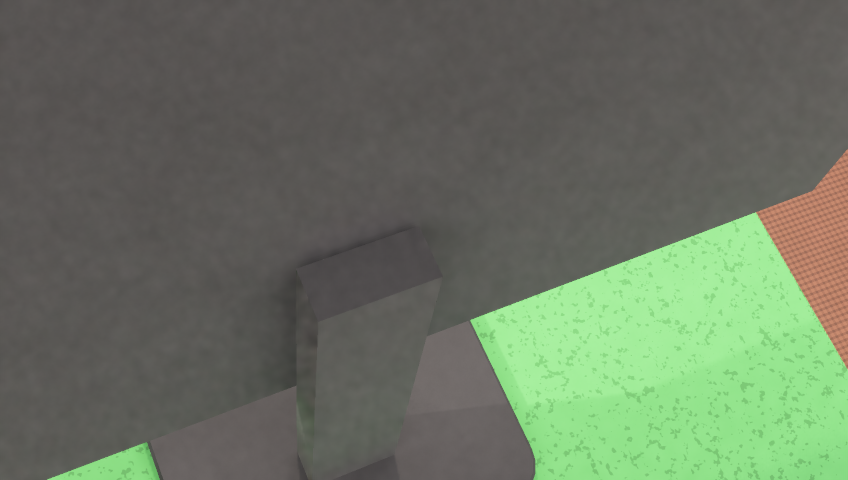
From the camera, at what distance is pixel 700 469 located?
29.16 inches

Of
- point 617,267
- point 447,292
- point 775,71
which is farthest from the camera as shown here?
point 617,267

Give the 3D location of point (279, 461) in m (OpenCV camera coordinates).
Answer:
(-0.089, 0.136, 0.706)

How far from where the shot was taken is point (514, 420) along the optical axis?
28.84 inches

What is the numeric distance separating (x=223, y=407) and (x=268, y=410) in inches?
5.31

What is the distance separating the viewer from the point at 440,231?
503mm

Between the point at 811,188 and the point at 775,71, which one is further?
the point at 811,188

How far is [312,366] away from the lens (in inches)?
20.42

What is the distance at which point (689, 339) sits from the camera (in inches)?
30.72

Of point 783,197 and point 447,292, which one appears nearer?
point 447,292

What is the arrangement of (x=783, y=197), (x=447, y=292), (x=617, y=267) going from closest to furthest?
1. (x=447, y=292)
2. (x=783, y=197)
3. (x=617, y=267)

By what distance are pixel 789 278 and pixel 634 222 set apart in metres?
0.256

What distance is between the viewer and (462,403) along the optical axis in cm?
73.4

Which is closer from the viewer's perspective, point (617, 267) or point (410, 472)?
point (410, 472)

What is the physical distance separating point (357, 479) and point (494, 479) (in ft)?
0.279

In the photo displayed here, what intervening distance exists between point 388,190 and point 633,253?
0.802ft

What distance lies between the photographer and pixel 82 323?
17.12 inches

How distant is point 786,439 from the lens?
2.479 ft

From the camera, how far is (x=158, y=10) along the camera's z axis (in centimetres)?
29.5

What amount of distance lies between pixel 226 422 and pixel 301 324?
231 mm

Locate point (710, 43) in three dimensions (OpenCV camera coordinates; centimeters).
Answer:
(11.2, -7.7, 45.0)

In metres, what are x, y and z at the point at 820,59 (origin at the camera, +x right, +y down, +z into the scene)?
(0.176, -0.080, 0.512)

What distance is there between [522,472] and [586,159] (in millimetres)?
283
